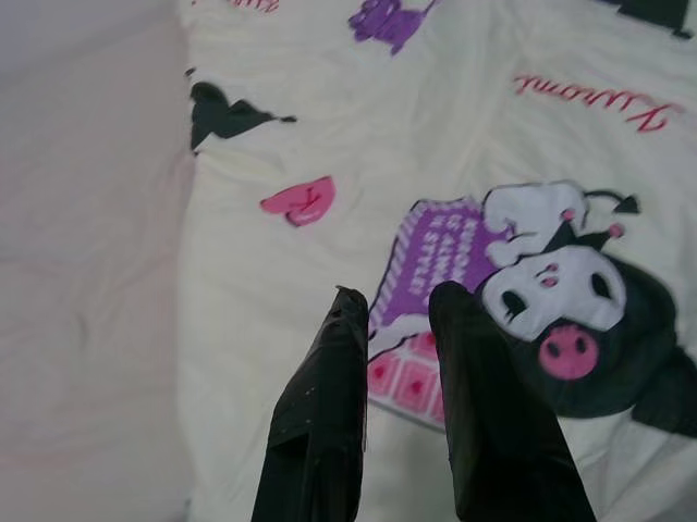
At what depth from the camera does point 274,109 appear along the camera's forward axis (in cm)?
50.5

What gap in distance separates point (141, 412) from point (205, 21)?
1.749 ft

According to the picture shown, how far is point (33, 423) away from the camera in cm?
44.7

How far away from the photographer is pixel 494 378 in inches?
2.79

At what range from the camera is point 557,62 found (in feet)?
1.473

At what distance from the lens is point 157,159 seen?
24.30 inches

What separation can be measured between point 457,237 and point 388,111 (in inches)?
7.21

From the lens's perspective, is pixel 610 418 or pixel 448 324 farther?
pixel 610 418

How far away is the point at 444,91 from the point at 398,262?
217 mm

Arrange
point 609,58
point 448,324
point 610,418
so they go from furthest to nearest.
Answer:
point 609,58
point 610,418
point 448,324

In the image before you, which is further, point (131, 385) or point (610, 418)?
point (131, 385)

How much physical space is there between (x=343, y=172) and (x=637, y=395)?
11.47 inches

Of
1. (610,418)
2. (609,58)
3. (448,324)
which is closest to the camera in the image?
(448,324)

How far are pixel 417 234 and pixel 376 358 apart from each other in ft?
0.341

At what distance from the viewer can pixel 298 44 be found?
0.570m

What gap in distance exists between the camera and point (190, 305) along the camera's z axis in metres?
0.365

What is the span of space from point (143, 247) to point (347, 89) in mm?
305

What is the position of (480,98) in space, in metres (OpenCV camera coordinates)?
(0.126, -0.161, 0.439)

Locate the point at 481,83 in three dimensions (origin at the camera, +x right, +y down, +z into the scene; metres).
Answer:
(0.131, -0.182, 0.452)

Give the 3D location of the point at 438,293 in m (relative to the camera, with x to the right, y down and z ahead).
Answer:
(0.020, 0.008, 0.105)

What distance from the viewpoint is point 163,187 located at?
0.578 m

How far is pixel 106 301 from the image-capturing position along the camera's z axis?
1.662 feet
